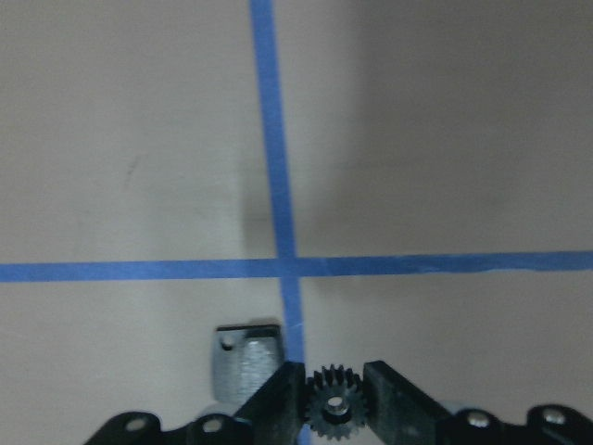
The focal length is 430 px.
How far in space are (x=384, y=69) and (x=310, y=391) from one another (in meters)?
0.14

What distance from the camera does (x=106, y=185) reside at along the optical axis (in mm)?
217

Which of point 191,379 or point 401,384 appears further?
point 191,379

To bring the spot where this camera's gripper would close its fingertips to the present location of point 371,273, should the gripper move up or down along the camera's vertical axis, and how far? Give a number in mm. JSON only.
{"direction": "up", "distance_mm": 32}

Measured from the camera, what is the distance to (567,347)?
0.23 metres

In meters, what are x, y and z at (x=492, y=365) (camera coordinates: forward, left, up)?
(0.230, -0.104, -0.076)

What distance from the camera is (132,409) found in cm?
24.8

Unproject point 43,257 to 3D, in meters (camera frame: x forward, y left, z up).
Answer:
(0.227, 0.136, -0.017)

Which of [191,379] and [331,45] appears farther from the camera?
[191,379]

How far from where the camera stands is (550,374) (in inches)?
9.08

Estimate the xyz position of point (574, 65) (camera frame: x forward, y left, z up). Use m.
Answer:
(0.193, -0.124, 0.072)

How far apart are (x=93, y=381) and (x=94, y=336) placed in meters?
0.03

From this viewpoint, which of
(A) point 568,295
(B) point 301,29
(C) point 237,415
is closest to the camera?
(C) point 237,415

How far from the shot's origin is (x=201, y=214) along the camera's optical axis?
0.714 feet

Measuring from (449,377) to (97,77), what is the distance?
23.6 cm

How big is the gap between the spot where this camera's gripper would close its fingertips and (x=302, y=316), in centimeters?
6.9

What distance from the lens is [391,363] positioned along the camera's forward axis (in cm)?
23.2

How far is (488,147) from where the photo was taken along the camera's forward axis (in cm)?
20.3

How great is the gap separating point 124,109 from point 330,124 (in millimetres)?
99

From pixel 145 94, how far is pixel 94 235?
77 mm

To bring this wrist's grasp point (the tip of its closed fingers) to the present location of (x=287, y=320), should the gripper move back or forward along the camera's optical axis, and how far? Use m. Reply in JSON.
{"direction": "forward", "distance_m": 0.069}

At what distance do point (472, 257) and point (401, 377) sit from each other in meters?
0.11

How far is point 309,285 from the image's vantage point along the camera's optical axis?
0.22 metres

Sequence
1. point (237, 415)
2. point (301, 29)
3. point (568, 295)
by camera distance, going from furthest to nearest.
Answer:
point (568, 295)
point (301, 29)
point (237, 415)

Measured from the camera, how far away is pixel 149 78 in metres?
0.20

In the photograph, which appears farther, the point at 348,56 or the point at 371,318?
the point at 371,318

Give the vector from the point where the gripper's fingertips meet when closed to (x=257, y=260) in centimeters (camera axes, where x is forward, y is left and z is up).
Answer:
(6.2, 3.4, 3.9)
